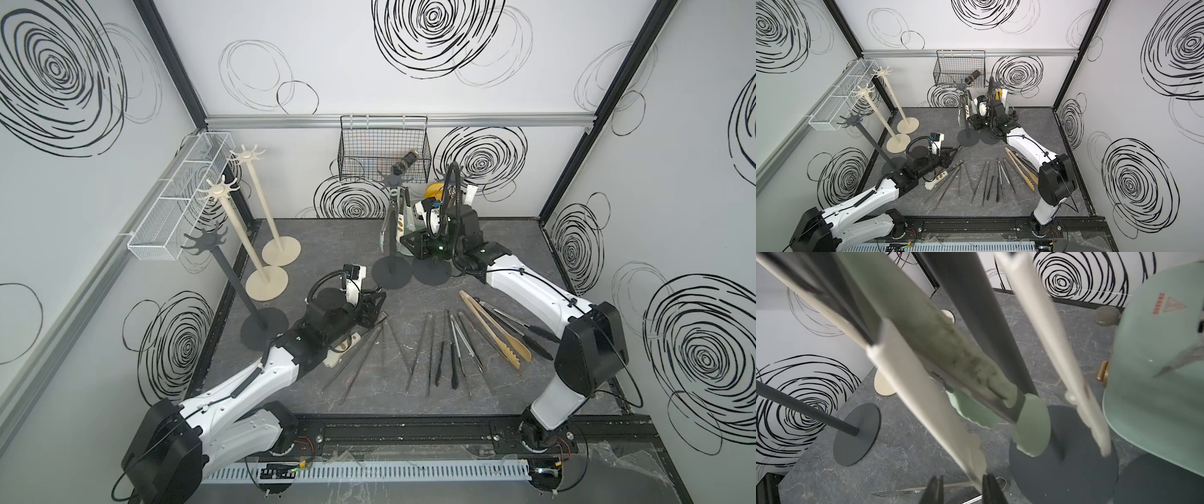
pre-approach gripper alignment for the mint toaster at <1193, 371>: 17 centimetres right, 1 centimetre up
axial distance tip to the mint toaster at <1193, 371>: 8 centimetres
